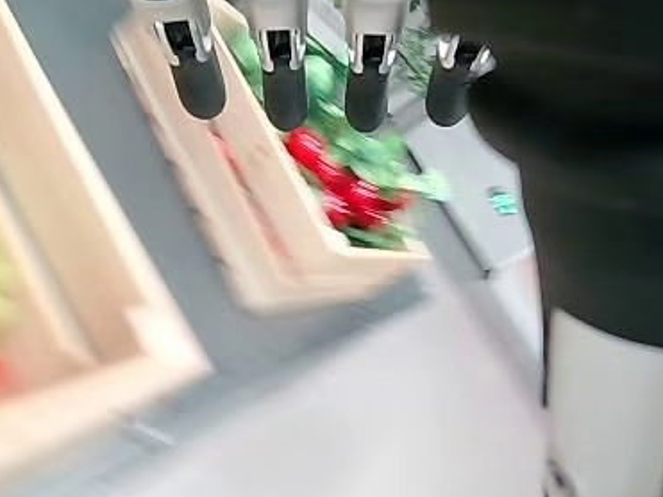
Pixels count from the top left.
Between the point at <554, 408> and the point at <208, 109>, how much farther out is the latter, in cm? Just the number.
9.9
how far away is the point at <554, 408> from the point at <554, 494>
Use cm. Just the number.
1.8
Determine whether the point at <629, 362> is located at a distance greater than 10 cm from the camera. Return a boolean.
false
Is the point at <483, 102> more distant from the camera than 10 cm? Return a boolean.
false
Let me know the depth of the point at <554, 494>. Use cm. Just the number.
9.1
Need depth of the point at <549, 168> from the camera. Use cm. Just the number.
6.3
